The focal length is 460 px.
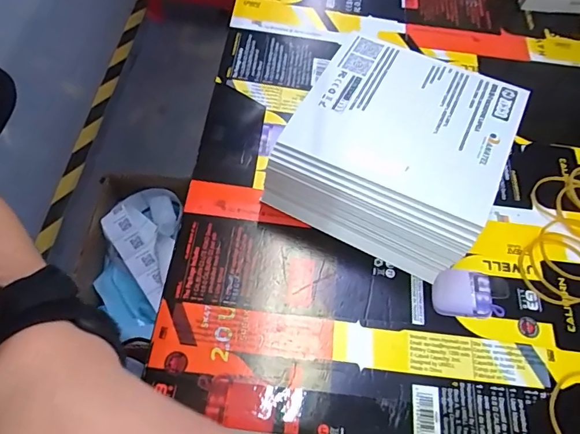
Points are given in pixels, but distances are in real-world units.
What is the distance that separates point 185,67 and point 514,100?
1.27 meters

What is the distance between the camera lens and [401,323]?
0.882 ft

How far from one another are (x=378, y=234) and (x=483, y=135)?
83 mm

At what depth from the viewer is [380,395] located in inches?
9.78

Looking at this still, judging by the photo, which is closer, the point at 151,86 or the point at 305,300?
the point at 305,300

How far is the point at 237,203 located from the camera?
0.979 feet

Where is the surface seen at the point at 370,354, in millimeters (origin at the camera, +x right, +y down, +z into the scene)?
(45, 77, 257)

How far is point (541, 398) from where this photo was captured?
25.2cm

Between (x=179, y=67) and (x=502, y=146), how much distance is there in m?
1.30

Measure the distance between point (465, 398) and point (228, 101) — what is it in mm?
250

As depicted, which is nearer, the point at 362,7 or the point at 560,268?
the point at 560,268

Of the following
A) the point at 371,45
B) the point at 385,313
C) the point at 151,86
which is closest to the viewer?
the point at 385,313

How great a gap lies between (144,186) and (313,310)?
55.4 centimetres

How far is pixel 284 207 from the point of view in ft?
0.97

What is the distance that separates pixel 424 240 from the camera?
0.25m

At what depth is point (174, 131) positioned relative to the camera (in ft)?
4.48

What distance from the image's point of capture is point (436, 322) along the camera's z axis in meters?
0.27

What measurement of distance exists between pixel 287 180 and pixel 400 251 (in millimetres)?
79

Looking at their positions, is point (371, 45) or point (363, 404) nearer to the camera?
point (363, 404)

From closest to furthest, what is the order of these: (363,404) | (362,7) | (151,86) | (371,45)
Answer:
(363,404) < (371,45) < (362,7) < (151,86)

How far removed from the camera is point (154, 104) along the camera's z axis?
1.40m

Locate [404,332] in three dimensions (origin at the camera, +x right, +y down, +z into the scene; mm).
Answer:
(66, 67, 266)

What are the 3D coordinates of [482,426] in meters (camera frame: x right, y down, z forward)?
(0.102, 0.111, 0.244)
